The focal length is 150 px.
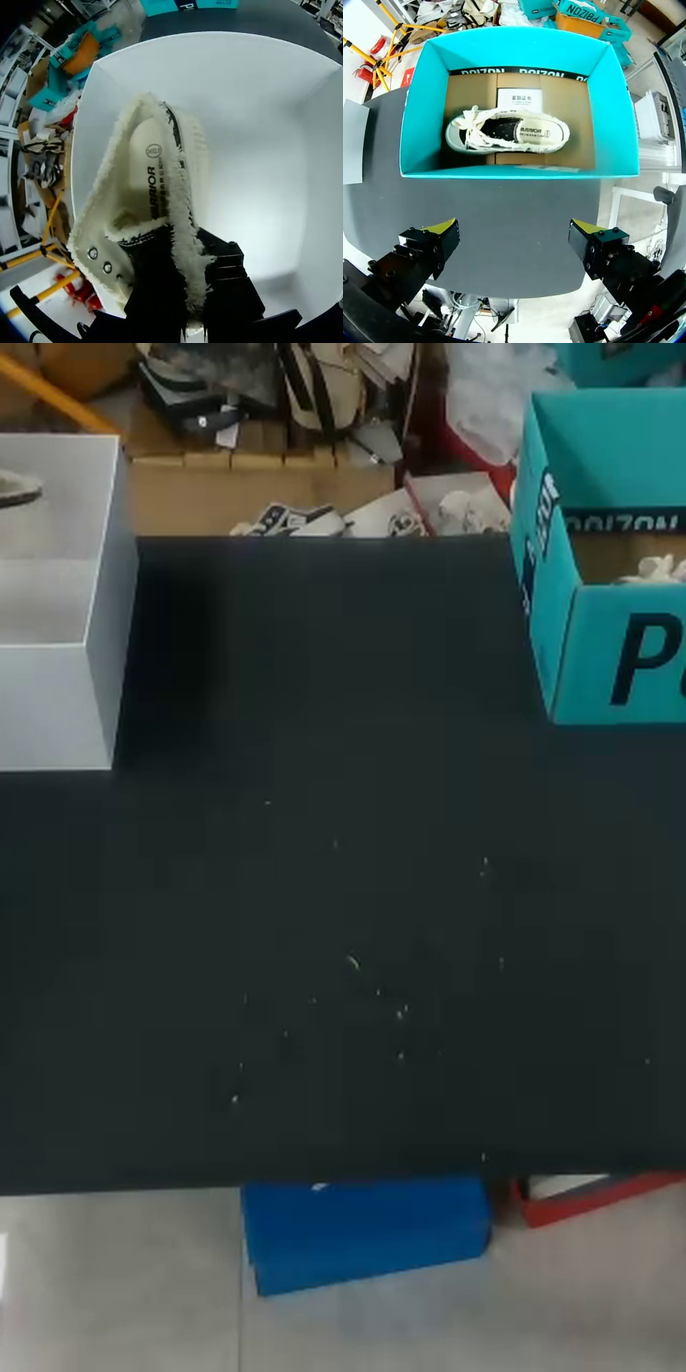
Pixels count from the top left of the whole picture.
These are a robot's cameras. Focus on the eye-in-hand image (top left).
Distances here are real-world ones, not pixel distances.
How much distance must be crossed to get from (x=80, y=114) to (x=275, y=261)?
1.136 ft

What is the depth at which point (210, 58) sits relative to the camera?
13.1 centimetres

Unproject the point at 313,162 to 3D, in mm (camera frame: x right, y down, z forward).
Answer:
(234, -17, 167)

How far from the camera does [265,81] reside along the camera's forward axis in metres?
0.153

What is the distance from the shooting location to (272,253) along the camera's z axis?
7.32 inches

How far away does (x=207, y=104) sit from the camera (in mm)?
224

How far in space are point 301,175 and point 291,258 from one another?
0.512 ft

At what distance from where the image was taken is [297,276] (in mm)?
163

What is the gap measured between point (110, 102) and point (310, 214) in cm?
35.6

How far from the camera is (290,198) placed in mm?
185

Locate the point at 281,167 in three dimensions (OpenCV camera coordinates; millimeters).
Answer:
(170, -7, 191)

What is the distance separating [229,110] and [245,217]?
0.561 feet

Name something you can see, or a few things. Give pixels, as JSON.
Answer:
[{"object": "insole", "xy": [153, 193]}]

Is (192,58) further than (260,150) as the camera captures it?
No

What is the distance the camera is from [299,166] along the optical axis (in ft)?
0.597

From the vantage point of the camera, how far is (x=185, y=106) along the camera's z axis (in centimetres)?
23.2

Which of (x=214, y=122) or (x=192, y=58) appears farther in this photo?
(x=214, y=122)
